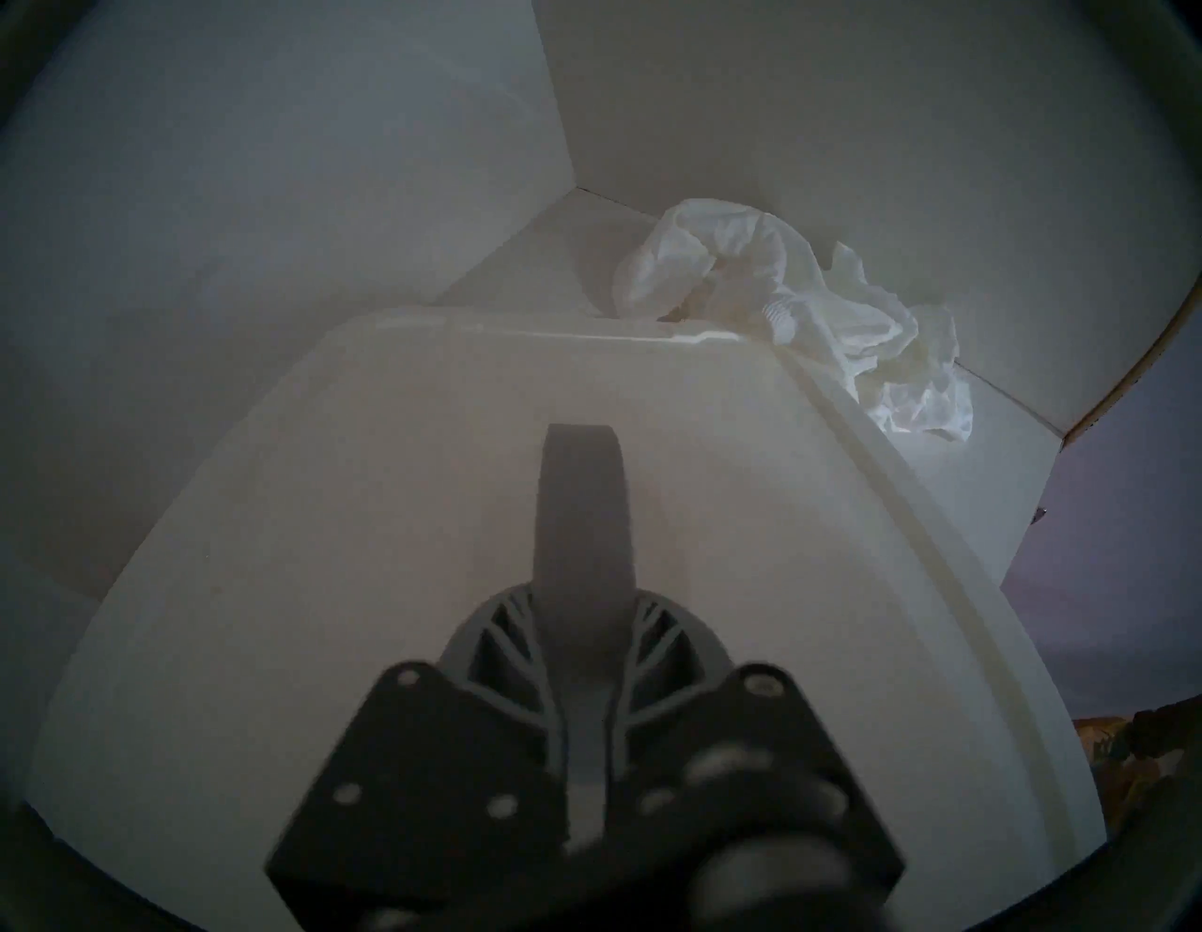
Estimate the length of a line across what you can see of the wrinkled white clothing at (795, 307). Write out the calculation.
True size ≈ 26.1 cm
Opposite edges: (643, 242), (957, 377)
Apparent size = √((957 - 643)² + (377 - 242)²) = 342 px
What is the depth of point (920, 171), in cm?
24.0
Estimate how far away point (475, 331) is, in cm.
27.0
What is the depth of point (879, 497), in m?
0.182
